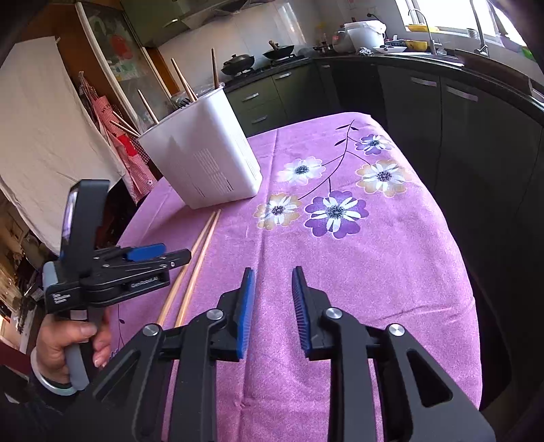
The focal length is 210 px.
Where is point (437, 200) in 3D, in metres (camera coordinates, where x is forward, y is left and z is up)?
(0.725, -0.762, 0.107)

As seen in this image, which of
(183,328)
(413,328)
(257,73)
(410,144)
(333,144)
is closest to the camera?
(183,328)

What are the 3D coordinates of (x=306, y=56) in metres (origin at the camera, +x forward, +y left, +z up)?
(1.472, -0.341, 1.567)

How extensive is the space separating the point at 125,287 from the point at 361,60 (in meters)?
1.245

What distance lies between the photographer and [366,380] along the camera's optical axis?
0.044 m

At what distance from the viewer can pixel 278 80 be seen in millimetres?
1429

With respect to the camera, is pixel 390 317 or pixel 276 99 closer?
pixel 390 317

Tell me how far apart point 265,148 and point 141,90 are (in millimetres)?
1436

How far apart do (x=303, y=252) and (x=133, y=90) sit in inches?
62.28

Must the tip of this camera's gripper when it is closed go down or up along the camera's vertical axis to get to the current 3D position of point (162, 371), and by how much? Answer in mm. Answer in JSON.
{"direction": "down", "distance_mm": 17}

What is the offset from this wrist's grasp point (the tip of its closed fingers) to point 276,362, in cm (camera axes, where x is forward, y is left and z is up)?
(1.2, -0.4, -7.4)

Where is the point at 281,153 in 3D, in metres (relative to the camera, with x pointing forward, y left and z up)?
(0.369, -0.020, 0.130)

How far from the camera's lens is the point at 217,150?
0.246m

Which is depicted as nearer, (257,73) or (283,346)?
(283,346)

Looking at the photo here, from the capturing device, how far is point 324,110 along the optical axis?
5.388ft

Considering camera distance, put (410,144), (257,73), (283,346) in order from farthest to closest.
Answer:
(257,73) > (410,144) > (283,346)

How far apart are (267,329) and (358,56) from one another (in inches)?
47.92

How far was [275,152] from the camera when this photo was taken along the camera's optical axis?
1.245 ft

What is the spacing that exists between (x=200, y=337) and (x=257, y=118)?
1.852 meters

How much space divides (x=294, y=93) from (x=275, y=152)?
1.505 m

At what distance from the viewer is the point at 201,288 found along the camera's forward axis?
22.3 centimetres

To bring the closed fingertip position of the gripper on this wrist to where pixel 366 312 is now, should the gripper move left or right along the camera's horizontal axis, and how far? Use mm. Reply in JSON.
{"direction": "right", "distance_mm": 75}

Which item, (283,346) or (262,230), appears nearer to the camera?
(283,346)

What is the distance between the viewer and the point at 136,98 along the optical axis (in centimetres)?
102.1

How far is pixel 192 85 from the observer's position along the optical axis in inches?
68.02

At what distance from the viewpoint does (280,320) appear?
0.545ft

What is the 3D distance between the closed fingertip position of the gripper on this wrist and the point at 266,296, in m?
0.066
